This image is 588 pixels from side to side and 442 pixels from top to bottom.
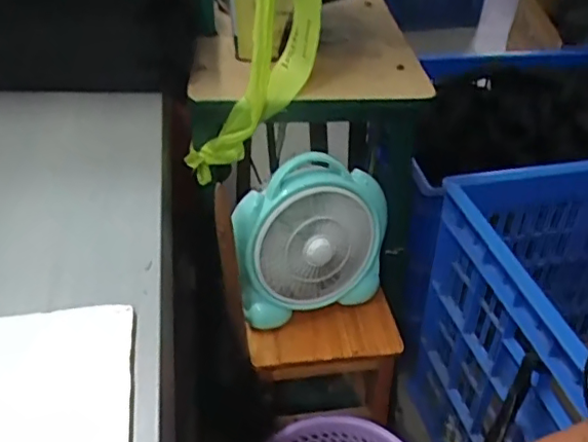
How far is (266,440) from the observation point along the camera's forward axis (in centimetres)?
92.0

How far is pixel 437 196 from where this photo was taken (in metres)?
1.098

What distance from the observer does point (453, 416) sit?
1045mm

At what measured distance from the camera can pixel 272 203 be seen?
82.1 cm

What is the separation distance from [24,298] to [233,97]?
0.411 m

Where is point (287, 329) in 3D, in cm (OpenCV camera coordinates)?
(-0.9, 15.9, 89.1)

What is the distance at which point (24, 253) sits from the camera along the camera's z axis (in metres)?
0.570

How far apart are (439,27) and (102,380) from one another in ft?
8.273

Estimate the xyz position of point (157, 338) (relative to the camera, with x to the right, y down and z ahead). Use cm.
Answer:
(-11.0, 9.5, 49.0)

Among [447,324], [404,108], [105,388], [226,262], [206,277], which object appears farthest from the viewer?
[447,324]

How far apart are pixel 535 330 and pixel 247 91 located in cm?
47.3

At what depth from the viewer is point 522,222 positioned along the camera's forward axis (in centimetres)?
107.2

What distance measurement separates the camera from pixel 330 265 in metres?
0.885

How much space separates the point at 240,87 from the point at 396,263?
1.574 ft

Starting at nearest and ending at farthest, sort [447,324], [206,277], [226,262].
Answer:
1. [226,262]
2. [206,277]
3. [447,324]

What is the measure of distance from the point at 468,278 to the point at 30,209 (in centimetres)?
62.7

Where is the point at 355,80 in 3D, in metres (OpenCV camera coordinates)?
(0.093, -0.211, 0.915)

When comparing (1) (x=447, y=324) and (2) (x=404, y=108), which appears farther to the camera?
(1) (x=447, y=324)

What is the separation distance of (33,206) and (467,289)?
657 mm

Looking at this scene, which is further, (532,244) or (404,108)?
(532,244)

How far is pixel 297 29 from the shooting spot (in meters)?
0.840

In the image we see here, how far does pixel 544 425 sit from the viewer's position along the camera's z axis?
0.775m

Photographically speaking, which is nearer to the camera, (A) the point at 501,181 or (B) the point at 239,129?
(B) the point at 239,129
